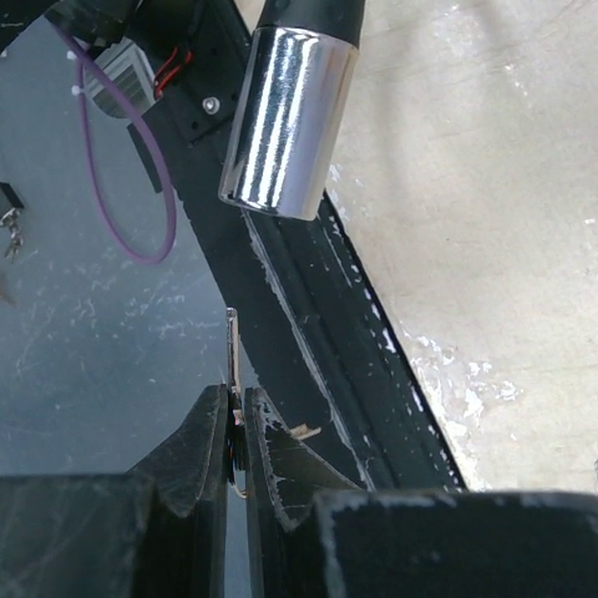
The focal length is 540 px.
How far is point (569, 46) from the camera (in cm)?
32.2
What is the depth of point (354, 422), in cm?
40.6
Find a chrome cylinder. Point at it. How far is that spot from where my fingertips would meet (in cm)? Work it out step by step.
Where the fingertips would meet: at (238, 402), depth ~ 14.8 cm
Chrome cylinder: at (303, 61), depth ~ 11.3 cm
Ahead = object depth - fingertip depth = 11.3 - 14.8 = -3.5 cm
Right of the fingertips ~ 1.4 cm
Down from the fingertips ~ -7.7 cm
Straight-line distance = sqrt(ahead**2 + right**2 + down**2) = sqrt((-3.5)**2 + 1.4**2 + (-7.7)**2) = 8.6 cm
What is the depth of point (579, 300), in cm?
33.5
